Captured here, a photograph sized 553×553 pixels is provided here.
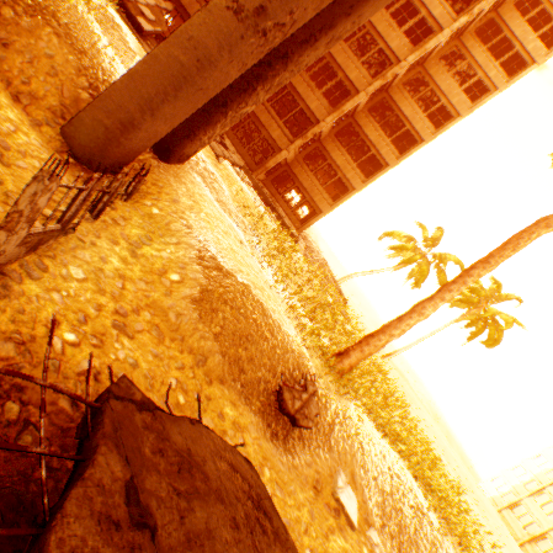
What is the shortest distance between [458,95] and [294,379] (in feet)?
92.8

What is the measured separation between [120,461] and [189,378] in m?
3.54

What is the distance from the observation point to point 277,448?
7994mm

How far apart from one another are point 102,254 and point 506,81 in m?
32.4

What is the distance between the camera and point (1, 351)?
149 inches

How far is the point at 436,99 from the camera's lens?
30947mm

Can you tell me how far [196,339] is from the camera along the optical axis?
745 centimetres

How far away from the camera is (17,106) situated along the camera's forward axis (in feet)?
23.7

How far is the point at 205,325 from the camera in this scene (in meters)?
7.72

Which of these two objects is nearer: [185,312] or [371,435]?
[185,312]

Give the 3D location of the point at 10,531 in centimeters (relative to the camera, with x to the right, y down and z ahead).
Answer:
(-153, 144, 228)

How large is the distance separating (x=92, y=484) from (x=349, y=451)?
319 inches

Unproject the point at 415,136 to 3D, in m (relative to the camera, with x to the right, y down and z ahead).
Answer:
(10.25, -10.60, 29.57)

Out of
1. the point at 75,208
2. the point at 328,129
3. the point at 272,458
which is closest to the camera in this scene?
the point at 75,208

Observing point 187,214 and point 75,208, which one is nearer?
point 75,208

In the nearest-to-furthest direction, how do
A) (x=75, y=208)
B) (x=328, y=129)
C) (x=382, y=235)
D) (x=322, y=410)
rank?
(x=75, y=208), (x=322, y=410), (x=328, y=129), (x=382, y=235)

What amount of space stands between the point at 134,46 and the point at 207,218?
8701 mm

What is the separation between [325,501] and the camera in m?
8.43

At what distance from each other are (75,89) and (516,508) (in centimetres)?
6512

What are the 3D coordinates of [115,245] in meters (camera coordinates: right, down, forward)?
(-3.08, -0.60, 7.19)

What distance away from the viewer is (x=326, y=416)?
31.7 feet

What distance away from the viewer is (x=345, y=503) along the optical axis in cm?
880

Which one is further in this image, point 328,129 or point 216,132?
point 328,129
